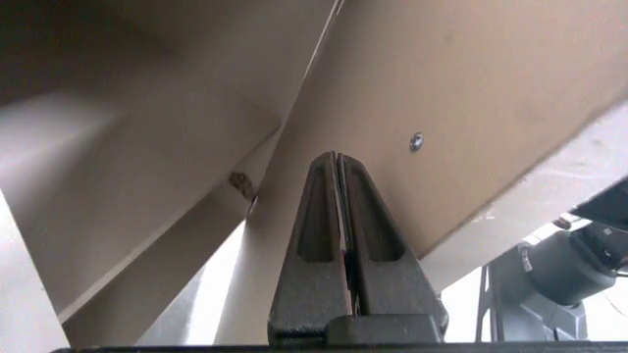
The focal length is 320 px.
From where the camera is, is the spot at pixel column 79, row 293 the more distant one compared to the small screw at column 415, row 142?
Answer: yes
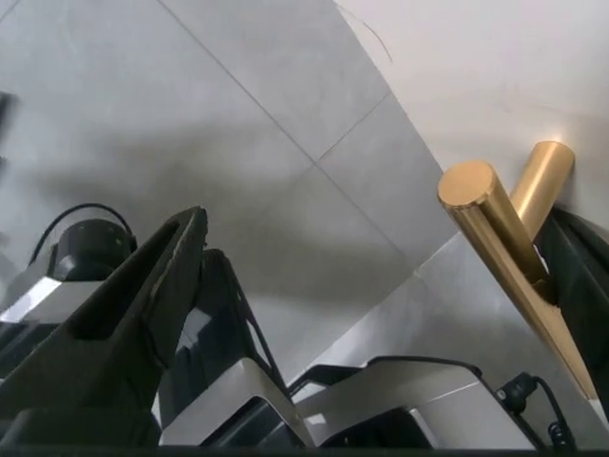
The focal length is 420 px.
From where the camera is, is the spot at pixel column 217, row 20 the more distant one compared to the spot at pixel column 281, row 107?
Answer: no
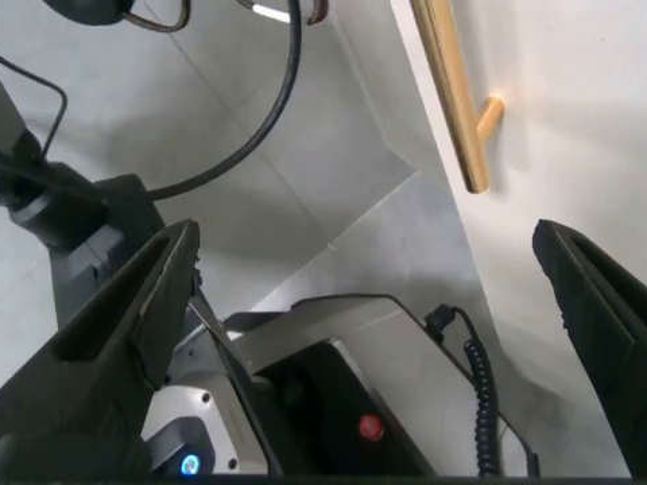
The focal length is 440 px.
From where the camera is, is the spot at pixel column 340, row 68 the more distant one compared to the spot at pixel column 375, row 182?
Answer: no
